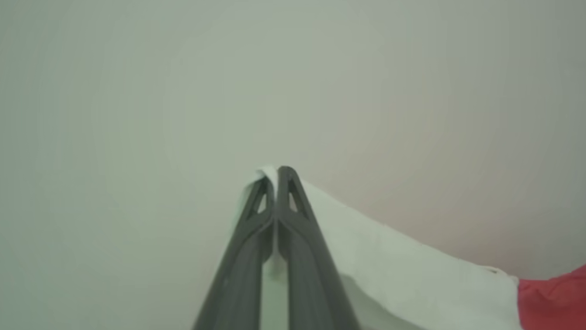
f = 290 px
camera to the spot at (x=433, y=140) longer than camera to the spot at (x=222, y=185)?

yes

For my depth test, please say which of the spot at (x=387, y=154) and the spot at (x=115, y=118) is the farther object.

the spot at (x=387, y=154)

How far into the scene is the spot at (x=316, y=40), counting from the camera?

33.5 centimetres

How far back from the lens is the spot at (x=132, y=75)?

28.5 centimetres

